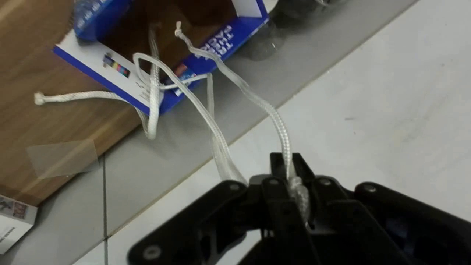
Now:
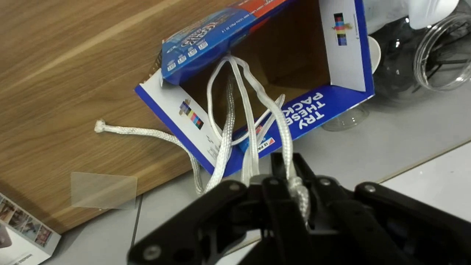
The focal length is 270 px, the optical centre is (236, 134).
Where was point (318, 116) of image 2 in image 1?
[228, 46]
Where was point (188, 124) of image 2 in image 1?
[115, 74]
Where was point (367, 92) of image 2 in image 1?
[263, 17]
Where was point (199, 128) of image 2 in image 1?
[127, 76]
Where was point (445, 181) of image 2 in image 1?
[340, 81]
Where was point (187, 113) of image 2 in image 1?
[111, 65]
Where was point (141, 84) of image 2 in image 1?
[57, 44]
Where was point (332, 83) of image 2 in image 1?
[238, 15]
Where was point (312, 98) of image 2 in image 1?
[224, 31]
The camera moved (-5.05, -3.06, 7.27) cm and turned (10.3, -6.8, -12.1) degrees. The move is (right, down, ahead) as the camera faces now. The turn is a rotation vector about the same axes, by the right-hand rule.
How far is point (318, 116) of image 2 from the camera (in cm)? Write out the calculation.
Same point in image 1: (228, 46)
Lens distortion: small
Corrected for the turn = (228, 46) rotated by (-10.3, 6.8, 12.1) degrees = (273, 100)
Disparity in x = 273 − 318 = -45 px
Pixels from centre = 273 − 236 = 37 px
Depth = (focal length × move right − pixels from centre × move ahead) ÷ disparity = (270 × (-5.05) − 37 × 7.27) ÷ (-45) = (-1363.5 − 268.99) ÷ (-45) = -1632.49 ÷ (-45) = 36.3 cm
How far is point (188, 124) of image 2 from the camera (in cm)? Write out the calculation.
Same point in image 1: (115, 74)
Lens distortion: small
Corrected for the turn = (115, 74) rotated by (-10.3, 6.8, 12.1) degrees = (164, 106)
Disparity in x = 164 − 188 = -24 px
Pixels from centre = 164 − 236 = -72 px
Depth = (focal length × move right − pixels from centre × move ahead) ÷ disparity = (270 × (-5.05) − (-72) × 7.27) ÷ (-24) = (-1363.5 − (-523.44)) ÷ (-24) = -840.06 ÷ (-24) = 35.0 cm
